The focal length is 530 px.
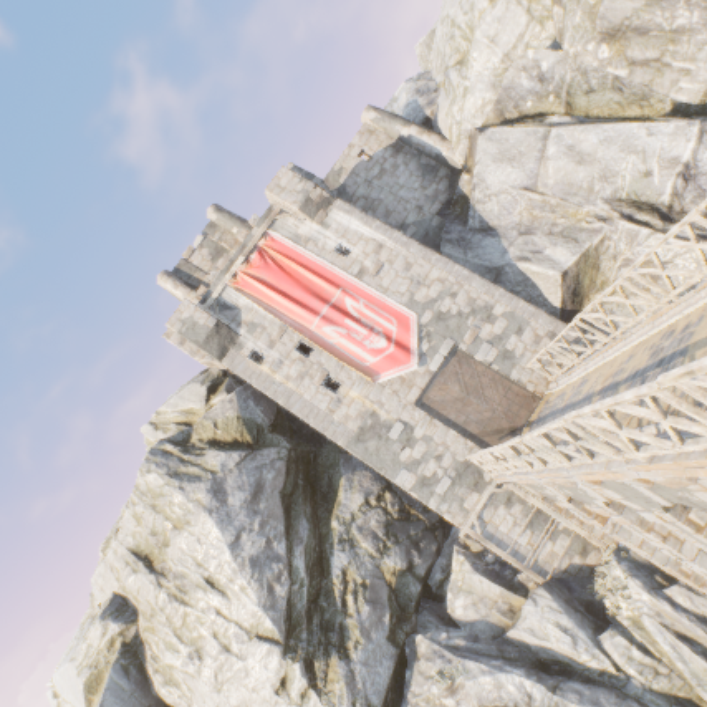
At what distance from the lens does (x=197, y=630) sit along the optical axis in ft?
68.0

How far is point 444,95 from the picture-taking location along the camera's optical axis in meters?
27.1

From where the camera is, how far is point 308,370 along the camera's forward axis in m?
22.1

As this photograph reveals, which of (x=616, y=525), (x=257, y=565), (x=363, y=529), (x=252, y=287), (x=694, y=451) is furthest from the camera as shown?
(x=252, y=287)

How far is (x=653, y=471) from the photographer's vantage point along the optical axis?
821 centimetres

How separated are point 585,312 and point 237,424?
50.4 ft

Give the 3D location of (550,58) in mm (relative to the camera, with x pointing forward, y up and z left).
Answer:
(23654, 12685, -8381)

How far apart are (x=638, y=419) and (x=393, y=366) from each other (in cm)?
1238

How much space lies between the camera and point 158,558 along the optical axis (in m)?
22.8

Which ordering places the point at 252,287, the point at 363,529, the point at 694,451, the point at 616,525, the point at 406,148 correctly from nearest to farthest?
the point at 694,451, the point at 616,525, the point at 363,529, the point at 252,287, the point at 406,148

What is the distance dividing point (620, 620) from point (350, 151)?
23425 millimetres

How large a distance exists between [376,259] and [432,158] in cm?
777

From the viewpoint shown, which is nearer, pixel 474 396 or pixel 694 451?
pixel 694 451

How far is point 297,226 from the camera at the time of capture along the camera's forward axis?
23773mm

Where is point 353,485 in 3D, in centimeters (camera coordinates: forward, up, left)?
(2227, -556, 7)

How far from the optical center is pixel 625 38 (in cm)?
2108

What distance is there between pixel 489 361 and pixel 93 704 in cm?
2285

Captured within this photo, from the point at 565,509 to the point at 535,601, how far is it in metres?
3.37

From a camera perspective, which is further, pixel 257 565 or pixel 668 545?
pixel 257 565

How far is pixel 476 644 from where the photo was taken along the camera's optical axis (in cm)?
1878

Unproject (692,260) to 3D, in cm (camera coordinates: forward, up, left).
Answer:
(1967, 326, -1184)

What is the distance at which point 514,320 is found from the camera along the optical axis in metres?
22.0

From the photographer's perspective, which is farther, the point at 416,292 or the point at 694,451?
the point at 416,292
